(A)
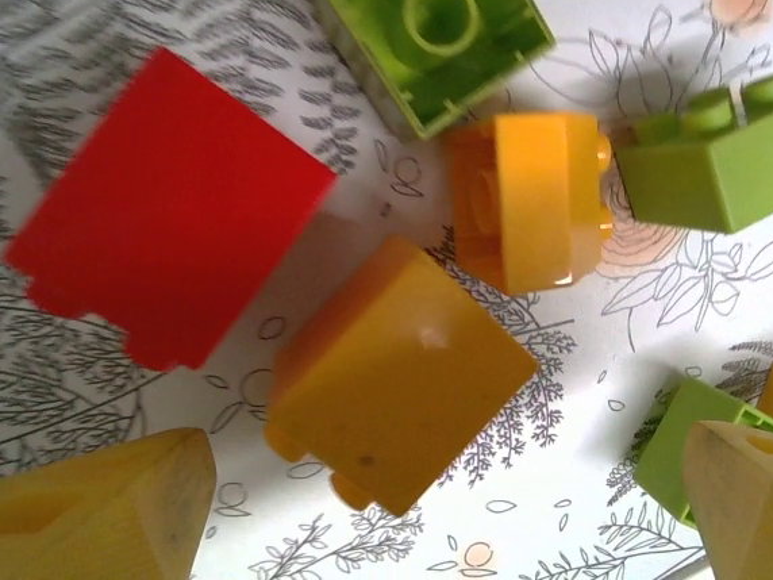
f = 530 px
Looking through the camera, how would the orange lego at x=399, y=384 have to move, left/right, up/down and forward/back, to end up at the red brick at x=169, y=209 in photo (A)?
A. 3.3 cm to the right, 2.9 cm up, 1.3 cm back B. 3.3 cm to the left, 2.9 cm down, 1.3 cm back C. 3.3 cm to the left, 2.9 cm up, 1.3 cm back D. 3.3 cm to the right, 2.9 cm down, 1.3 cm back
C. 3.3 cm to the left, 2.9 cm up, 1.3 cm back
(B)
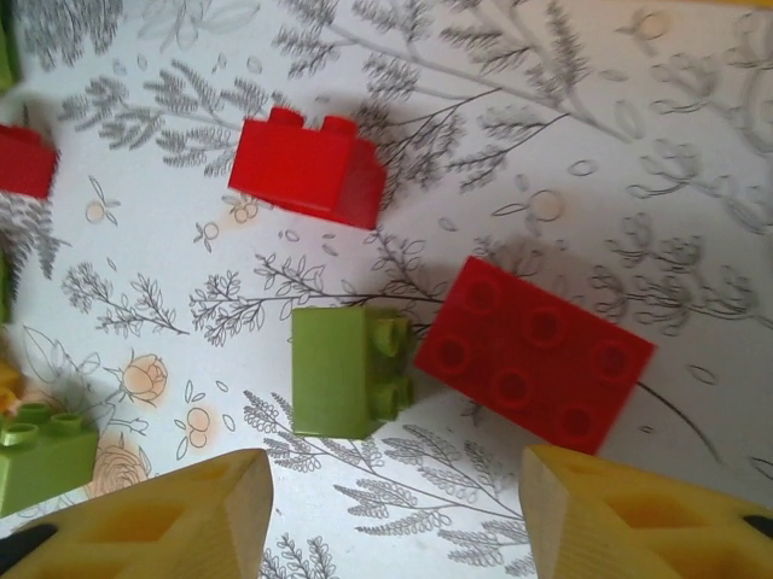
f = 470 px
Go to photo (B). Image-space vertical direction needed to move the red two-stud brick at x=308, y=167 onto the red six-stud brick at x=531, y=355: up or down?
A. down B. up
A. down
